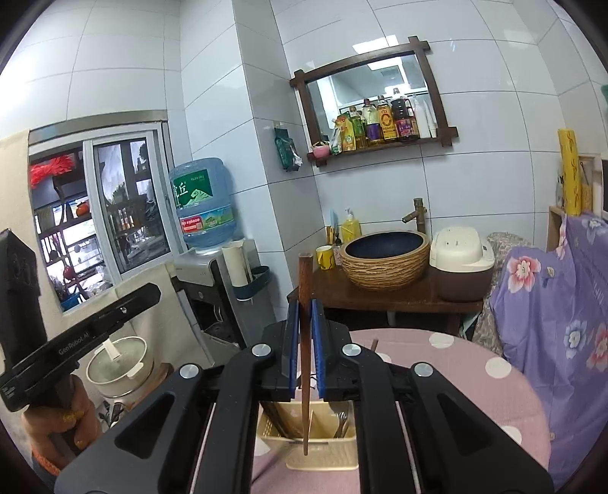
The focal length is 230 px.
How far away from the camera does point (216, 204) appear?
3.042 feet

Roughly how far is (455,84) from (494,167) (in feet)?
1.401

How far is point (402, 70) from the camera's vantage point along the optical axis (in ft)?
2.692

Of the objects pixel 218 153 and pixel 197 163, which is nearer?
pixel 197 163

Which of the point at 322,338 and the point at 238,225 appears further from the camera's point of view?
the point at 238,225

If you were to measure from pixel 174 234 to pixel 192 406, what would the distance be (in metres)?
1.222

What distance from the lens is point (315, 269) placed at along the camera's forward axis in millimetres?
1221

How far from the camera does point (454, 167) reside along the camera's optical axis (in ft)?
2.877

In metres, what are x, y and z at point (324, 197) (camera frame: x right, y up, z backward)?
(0.110, 0.268, -1.272)

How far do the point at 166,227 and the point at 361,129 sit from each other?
1.078 meters

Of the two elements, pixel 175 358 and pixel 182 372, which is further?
pixel 175 358

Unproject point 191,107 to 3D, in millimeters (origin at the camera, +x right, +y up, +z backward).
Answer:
(-635, 770, -1028)

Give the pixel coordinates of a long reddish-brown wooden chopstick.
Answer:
(304, 342)

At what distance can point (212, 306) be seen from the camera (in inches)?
41.85

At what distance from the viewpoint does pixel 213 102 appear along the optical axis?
3.079ft

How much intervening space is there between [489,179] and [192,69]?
1.669 metres

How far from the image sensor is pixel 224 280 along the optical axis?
916 mm

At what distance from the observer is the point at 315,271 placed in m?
1.199
